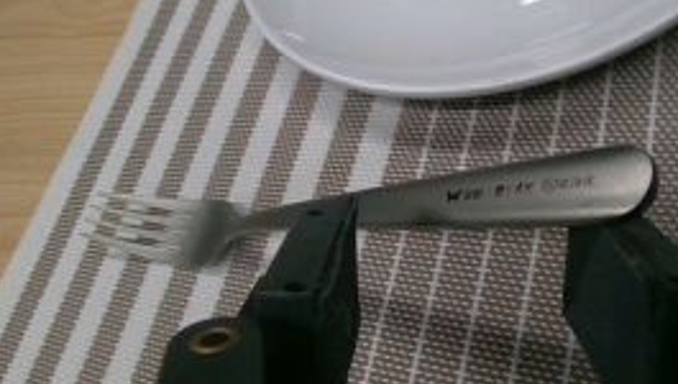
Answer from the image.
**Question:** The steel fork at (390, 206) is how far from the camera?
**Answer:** 11.4 cm.

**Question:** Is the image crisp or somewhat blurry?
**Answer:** Somewhat blurry

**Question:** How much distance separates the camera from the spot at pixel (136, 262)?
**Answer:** 20.5 cm.

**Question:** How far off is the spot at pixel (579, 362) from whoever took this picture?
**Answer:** 12.5 cm.

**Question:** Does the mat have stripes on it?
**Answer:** Yes, it does

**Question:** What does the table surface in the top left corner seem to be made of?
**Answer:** It seems to be made of light-coloured wood or a wood-look material.

